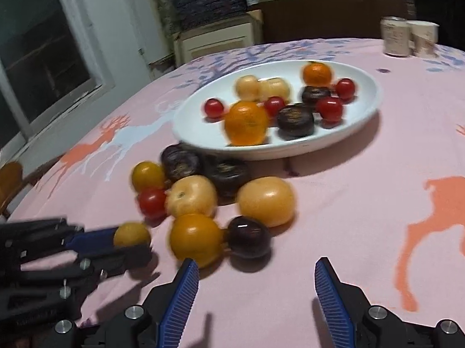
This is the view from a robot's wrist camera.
From the image, the width of the dark purple fruit at <247, 237> is estimated at 29 millimetres.
Of the shallow white plate and the drink can, the camera is farther from the drink can.
Comparing the dark purple fruit at <247, 237> with the paper cup at <423, 30>, the object at greater depth is the paper cup.
The dark purple fruit at <247, 237> lies at a distance from the paper cup at <423, 30> of about 574 millimetres.
